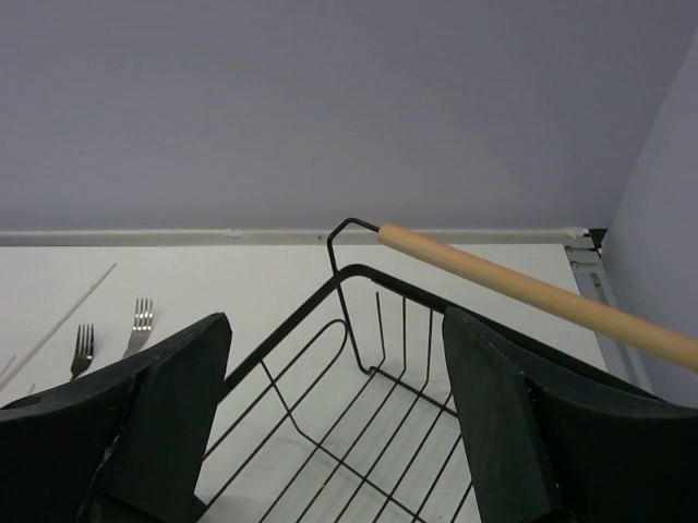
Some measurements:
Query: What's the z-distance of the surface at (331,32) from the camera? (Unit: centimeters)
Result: 46 cm
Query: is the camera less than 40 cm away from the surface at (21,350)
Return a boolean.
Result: false
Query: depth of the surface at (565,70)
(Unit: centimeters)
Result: 46 cm
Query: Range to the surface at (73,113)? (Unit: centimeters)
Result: 56 cm
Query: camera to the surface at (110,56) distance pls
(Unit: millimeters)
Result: 503 mm
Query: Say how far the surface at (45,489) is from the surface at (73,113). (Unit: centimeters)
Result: 64 cm
